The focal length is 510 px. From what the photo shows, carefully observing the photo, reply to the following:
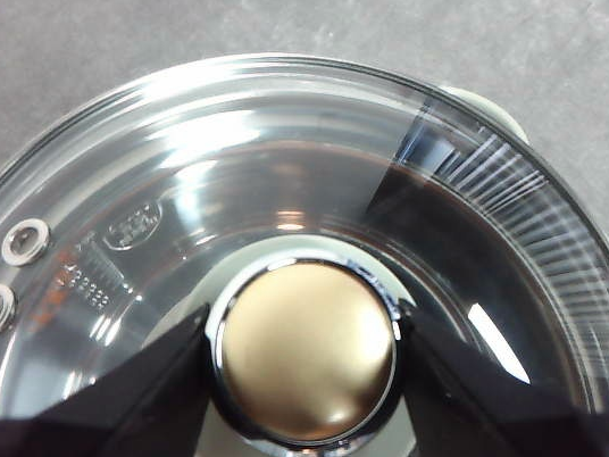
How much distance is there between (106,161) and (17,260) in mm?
43

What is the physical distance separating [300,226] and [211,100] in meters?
0.057

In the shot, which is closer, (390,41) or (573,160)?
(573,160)

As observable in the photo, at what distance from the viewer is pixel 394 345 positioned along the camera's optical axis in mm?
113

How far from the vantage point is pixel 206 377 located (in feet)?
0.369

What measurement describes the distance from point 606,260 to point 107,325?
17.1 centimetres

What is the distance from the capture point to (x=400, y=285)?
0.132m

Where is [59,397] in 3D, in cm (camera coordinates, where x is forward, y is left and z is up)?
(17.0, 8.0, -5.5)

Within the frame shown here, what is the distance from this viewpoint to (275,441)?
102 millimetres

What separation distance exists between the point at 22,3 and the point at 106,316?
1.129 feet

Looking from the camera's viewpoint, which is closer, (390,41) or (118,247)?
(118,247)

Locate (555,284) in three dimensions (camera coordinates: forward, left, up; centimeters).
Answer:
(17.8, -8.6, -1.9)

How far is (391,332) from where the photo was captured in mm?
112

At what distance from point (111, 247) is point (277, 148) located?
6.9 cm

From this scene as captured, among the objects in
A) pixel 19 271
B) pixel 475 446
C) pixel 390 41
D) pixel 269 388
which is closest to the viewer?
pixel 475 446

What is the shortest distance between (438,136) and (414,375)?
104mm

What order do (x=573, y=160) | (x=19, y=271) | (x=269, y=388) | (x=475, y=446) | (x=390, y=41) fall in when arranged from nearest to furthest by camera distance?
(x=475, y=446)
(x=269, y=388)
(x=19, y=271)
(x=573, y=160)
(x=390, y=41)

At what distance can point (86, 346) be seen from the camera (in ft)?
0.584

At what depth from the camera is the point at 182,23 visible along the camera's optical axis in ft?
1.330

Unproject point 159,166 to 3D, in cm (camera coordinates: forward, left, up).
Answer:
(18.6, 5.2, 2.2)

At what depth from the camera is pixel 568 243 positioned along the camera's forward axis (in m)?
0.177

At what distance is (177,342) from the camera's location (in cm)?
10.6

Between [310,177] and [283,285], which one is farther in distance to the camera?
[310,177]
